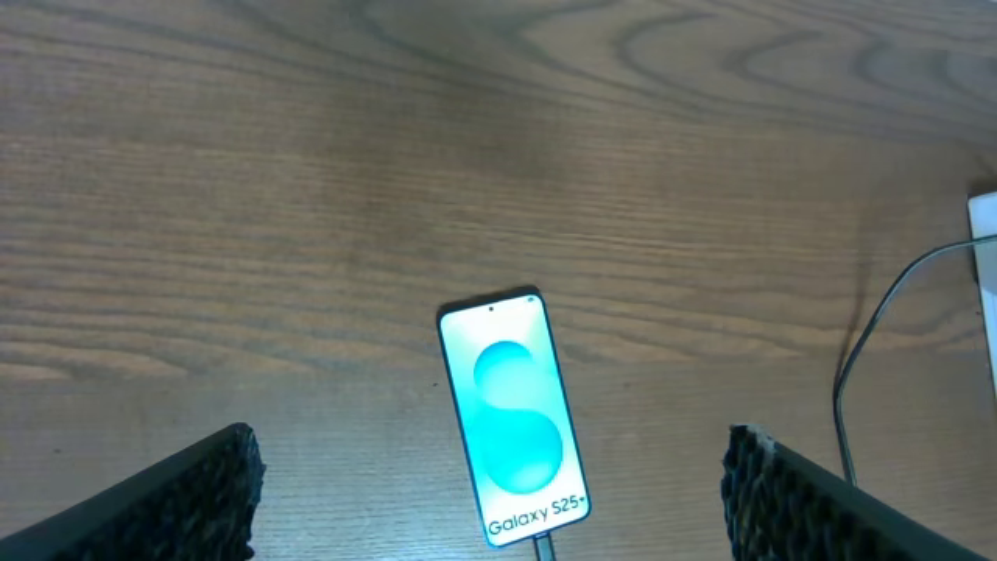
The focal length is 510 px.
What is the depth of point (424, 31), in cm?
36.1
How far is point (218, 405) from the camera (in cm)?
30.3
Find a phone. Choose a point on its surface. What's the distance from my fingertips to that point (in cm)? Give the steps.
Where the fingertips would meet: at (497, 460), depth ≈ 9.5 cm
Phone: at (496, 337), depth ≈ 33.9 cm
Ahead = object depth − fingertip depth = 33.9 − 9.5 = 24.4 cm
Right of the fingertips ≈ -0.3 cm
Down from the fingertips ≈ 0.4 cm
Straight-line distance = √(ahead² + right² + down²) = √(24.4² + (-0.3)² + 0.4²) = 24.4 cm
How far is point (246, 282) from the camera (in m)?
0.32
